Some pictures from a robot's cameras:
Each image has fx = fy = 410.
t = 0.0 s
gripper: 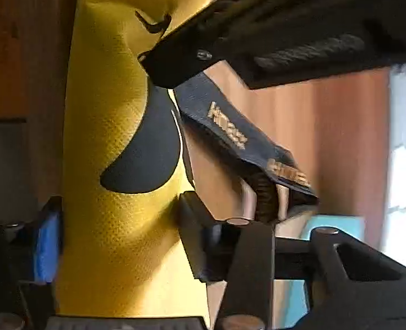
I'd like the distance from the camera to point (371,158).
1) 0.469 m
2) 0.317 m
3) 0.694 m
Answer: 3
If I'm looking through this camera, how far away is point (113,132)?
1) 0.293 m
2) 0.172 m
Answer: 2
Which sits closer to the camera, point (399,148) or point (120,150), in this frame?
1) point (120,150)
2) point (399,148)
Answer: 1
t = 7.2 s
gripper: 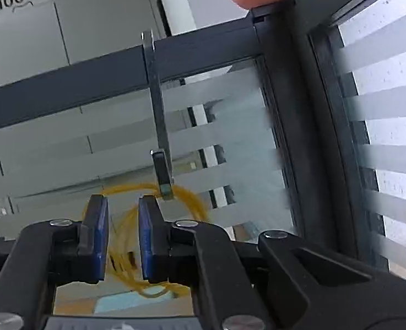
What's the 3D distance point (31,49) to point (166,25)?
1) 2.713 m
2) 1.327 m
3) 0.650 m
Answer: 3
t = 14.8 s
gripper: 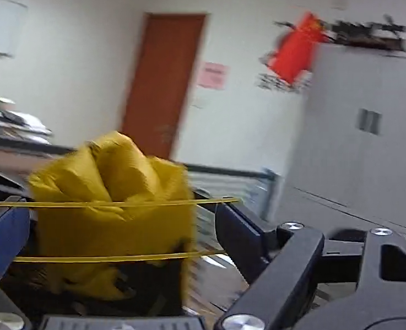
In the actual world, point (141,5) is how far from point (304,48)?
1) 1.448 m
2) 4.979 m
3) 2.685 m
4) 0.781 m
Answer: 3
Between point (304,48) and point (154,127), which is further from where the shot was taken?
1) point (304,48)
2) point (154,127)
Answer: 2
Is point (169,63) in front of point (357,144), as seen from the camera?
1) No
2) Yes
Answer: 1
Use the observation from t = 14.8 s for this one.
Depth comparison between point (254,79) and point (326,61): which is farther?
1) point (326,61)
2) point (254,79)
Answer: 2
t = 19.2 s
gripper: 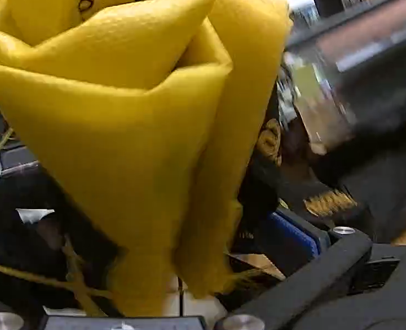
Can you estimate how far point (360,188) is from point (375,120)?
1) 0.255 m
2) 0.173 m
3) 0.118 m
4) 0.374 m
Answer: 2
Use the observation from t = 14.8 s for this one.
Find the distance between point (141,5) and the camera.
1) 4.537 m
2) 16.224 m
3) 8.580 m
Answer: 1
